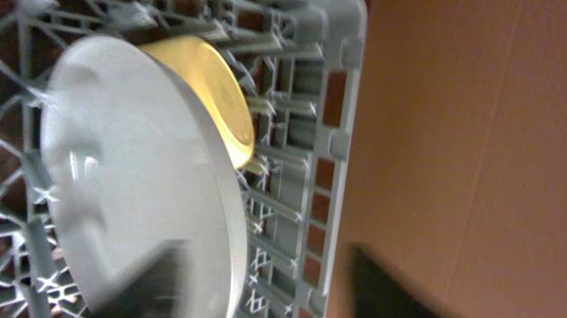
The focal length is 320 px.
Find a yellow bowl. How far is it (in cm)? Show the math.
Position in the image: (212, 92)
Edge pixels: (170, 38), (254, 145)
Apparent span = √((254 - 170)² + (145 - 38)²) = 136 px
Actual span ≈ 11.0 cm
Depth = focal length · actual span / apparent span = 320 · 11.0 / 136 = 25.9 cm
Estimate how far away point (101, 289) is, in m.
0.228
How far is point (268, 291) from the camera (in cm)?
40.4
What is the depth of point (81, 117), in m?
0.214
